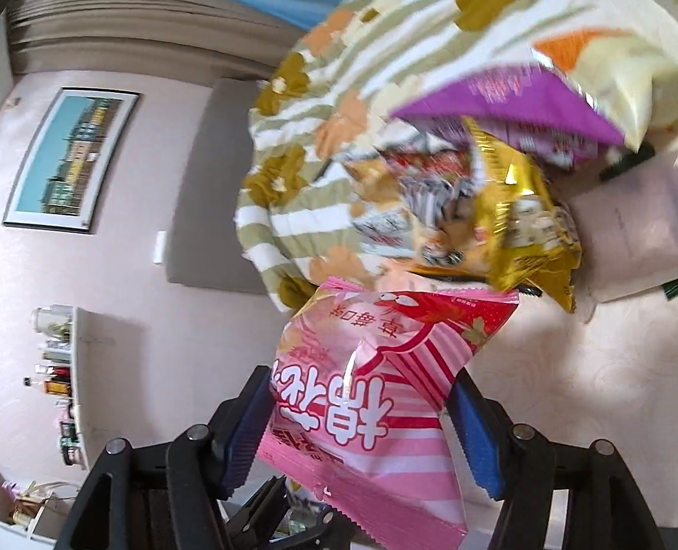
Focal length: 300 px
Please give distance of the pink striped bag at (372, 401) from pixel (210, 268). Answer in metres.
Around 1.126 metres.
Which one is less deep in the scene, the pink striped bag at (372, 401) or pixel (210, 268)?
the pink striped bag at (372, 401)
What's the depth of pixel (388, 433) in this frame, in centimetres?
Pixel (388, 433) sits about 8.8 centimetres away.
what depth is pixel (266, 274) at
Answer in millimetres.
The camera is 854 millimetres from pixel (266, 274).
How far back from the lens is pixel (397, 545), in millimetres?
Looks like 70 millimetres.
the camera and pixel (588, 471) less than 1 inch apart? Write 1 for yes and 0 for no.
0
